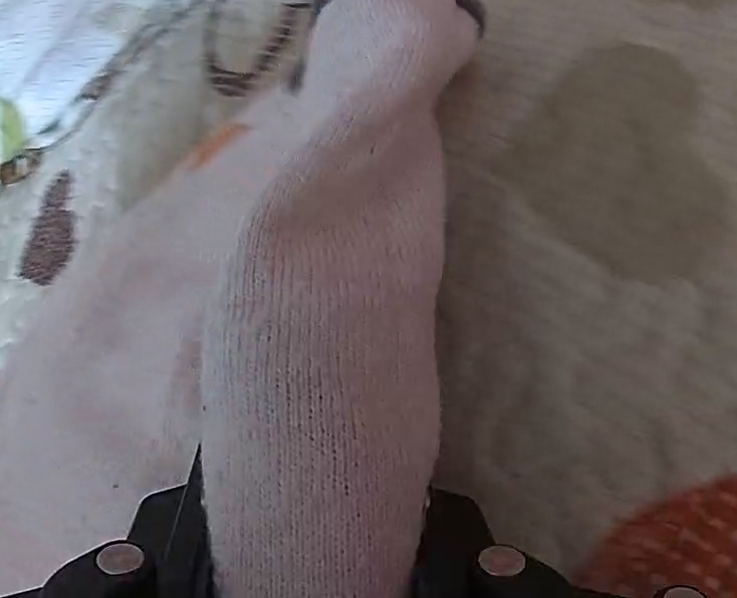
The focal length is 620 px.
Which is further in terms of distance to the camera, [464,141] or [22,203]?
[22,203]

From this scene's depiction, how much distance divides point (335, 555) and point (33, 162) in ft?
1.308

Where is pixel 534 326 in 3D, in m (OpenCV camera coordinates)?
(0.041, 0.007, 0.147)

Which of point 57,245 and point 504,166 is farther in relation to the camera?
point 57,245

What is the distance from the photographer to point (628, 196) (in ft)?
0.476

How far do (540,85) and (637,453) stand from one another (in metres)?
0.106

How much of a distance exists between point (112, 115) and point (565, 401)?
30.7 centimetres

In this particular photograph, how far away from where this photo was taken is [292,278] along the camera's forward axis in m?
0.097

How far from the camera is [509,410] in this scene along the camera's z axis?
14.4 centimetres

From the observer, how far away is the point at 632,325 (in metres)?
0.134

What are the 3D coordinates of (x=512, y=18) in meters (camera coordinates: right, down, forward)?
(0.049, -0.090, 0.183)

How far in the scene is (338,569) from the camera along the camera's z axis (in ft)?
0.274

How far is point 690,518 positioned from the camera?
0.111 m

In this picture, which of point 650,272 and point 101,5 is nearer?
point 650,272

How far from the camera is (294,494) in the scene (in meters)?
0.086

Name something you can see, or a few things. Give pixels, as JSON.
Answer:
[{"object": "garment", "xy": [334, 291]}]

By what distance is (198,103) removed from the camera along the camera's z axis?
0.277 metres
